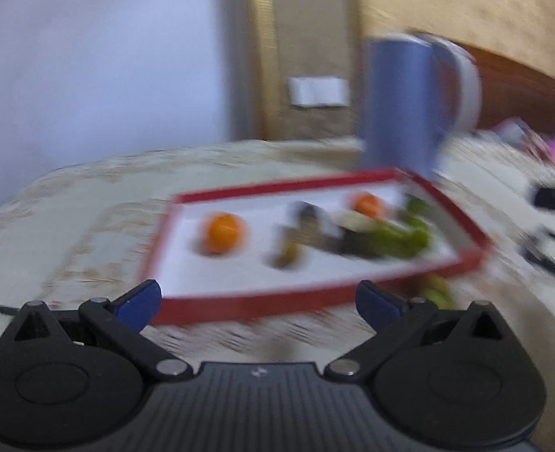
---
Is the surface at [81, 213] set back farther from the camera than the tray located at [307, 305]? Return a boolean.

True

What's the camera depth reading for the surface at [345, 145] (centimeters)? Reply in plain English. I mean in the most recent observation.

Seen from the camera, the surface at [345, 145] lies at a depth of 64.8 cm.

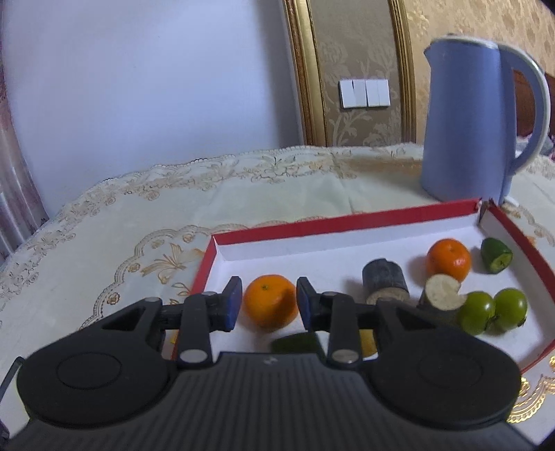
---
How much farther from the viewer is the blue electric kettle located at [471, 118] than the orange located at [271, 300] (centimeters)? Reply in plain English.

Along the optical axis, the blue electric kettle located at [471, 118] lies beyond the orange located at [271, 300] by 5.0 cm.

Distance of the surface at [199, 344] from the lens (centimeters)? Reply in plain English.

Looking through the camera, the surface at [199, 344] is about 6.7 cm away.

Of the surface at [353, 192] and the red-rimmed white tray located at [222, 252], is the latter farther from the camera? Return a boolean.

False

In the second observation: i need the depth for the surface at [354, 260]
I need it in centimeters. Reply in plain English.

The z-distance from the camera to the surface at [354, 260] is 23.9 cm.

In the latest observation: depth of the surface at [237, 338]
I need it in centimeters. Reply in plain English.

The z-distance from the camera to the surface at [237, 338] is 18.8 cm.

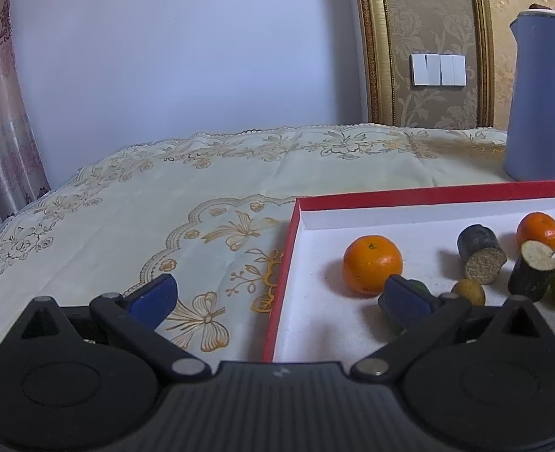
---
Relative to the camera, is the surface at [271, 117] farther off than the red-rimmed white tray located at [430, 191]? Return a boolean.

True

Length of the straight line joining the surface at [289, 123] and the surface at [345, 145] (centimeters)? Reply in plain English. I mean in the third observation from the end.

Between the surface at [289, 123] and the surface at [345, 145], the distance is 33.1 cm.

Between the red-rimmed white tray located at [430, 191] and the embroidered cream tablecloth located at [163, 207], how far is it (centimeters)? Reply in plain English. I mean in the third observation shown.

Straight-line distance, the embroidered cream tablecloth located at [163, 207] to the red-rimmed white tray located at [430, 191]: 31.9 cm.

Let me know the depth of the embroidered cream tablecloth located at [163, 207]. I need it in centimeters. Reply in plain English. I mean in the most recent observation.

The distance between the lens and the embroidered cream tablecloth located at [163, 207] is 39.5 cm.

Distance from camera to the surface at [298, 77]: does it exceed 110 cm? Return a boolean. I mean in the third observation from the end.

False

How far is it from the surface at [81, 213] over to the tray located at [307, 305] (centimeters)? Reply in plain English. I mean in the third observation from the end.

The straight-line distance between the surface at [81, 213] and the tray located at [307, 305] is 40.0 cm.

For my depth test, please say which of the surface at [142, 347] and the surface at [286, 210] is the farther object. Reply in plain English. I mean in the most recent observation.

Comparing how far the surface at [142, 347] and the surface at [286, 210] are from the camera, the farther is the surface at [286, 210].

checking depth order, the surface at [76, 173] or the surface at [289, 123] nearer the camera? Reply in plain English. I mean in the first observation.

Out of the surface at [76, 173] and the surface at [289, 123], closest to the camera is the surface at [76, 173].

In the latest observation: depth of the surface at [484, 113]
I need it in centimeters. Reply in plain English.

The distance from the camera to the surface at [484, 113] is 75.3 cm.

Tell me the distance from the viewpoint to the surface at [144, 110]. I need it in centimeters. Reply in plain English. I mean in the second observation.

The surface at [144, 110] is at a depth of 77.8 cm.

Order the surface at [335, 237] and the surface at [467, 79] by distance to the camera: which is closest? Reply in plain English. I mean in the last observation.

Between the surface at [467, 79] and the surface at [335, 237], the nearer to the camera turns out to be the surface at [335, 237].

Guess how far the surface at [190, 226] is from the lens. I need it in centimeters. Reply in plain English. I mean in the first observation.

The z-distance from the camera to the surface at [190, 226] is 35.3 cm.

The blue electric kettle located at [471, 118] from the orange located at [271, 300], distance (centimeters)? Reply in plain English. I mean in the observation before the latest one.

The distance separating the blue electric kettle located at [471, 118] and the orange located at [271, 300] is roughly 30.8 cm.

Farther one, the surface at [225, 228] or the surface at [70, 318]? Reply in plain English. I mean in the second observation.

Comparing the surface at [70, 318] and the surface at [225, 228], the more distant object is the surface at [225, 228].

